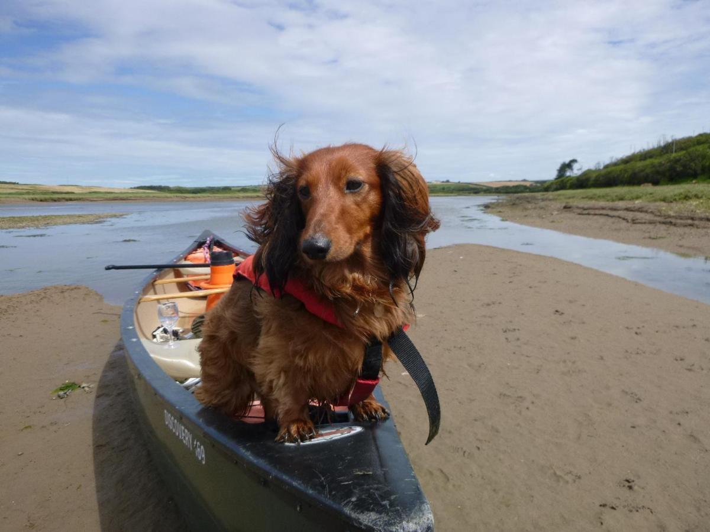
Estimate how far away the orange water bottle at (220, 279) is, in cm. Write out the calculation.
Opposite edges: (214, 251), (209, 311)
Actual size ~ 16.3 cm
Size in pixels = sqrt((214 - 209)**2 + (311 - 251)**2) = 60 px
Focal length ~ 500 px
Distance = focal length * actual size / size in pixels = 500 * 16.3 / 60 = 135.8 cm
